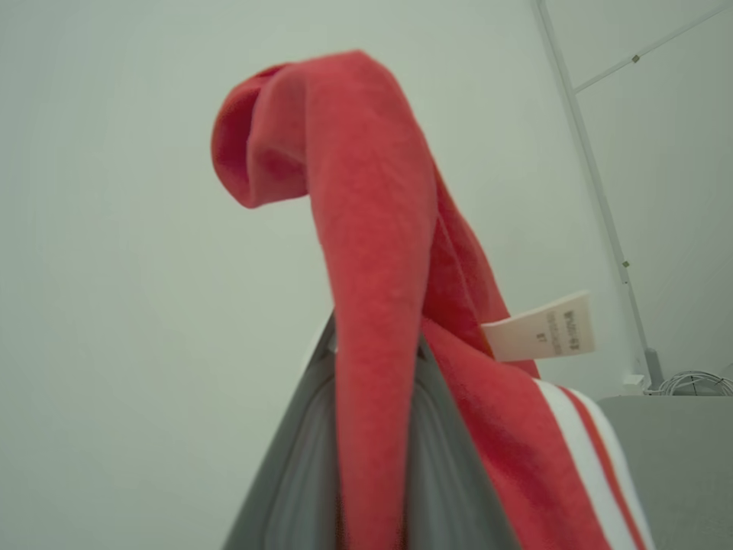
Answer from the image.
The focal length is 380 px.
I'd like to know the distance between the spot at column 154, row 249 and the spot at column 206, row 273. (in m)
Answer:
0.07
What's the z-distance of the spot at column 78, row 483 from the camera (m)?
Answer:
0.39
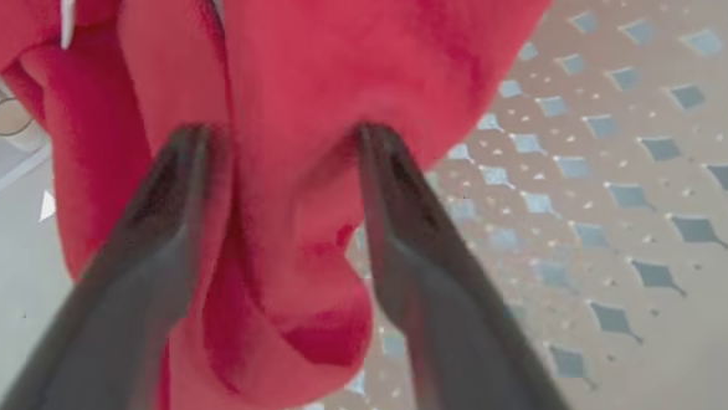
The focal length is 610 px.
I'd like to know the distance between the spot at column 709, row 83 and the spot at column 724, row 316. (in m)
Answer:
0.05
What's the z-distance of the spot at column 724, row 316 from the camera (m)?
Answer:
0.13
